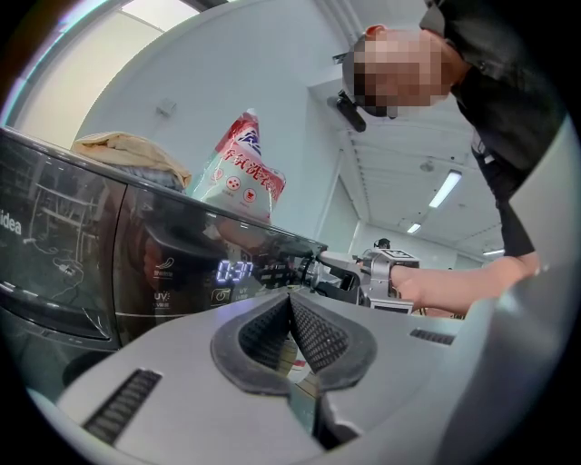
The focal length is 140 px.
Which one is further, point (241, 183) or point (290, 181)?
point (290, 181)

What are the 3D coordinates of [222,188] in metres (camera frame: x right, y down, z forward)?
(-0.102, -0.063, 0.198)

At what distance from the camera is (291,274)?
20.8 cm

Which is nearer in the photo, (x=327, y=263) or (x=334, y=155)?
(x=327, y=263)

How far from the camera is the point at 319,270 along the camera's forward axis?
26.4 cm

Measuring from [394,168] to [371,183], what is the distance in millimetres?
832

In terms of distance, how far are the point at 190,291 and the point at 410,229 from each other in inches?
215.52

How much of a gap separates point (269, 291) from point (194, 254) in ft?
0.362

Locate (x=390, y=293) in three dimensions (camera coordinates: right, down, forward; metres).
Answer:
(0.155, 0.099, 0.166)

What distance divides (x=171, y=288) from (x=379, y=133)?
249.9 cm

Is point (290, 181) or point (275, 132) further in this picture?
point (290, 181)

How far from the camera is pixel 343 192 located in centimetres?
299.0

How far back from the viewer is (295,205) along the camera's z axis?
4.777 feet

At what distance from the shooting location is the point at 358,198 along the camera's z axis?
138.56 inches

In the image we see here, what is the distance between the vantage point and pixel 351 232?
15.240ft

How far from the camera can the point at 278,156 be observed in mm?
1094

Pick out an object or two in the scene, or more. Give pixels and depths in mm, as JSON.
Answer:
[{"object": "red-and-white bag", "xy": [243, 173], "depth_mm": 215}]

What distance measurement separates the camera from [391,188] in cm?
272.7
